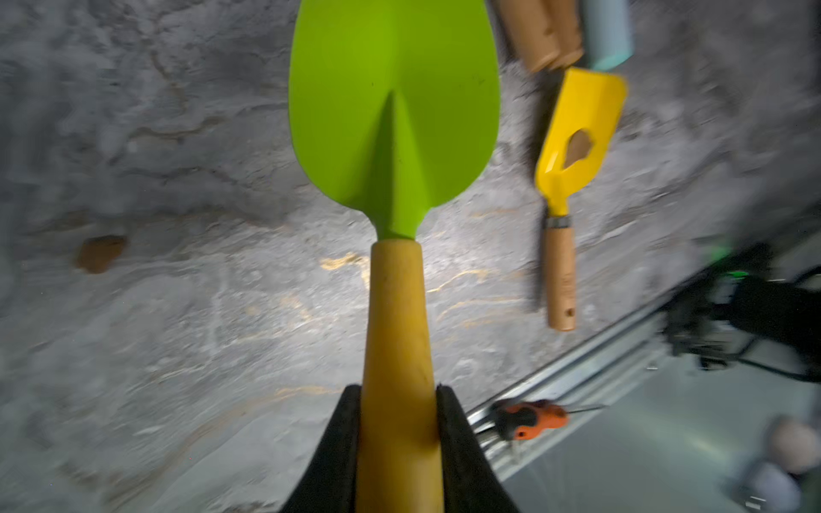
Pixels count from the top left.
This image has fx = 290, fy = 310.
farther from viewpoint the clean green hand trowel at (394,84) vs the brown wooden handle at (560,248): brown wooden handle
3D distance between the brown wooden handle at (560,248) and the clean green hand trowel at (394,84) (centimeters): 20.0
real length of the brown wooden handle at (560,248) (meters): 0.080
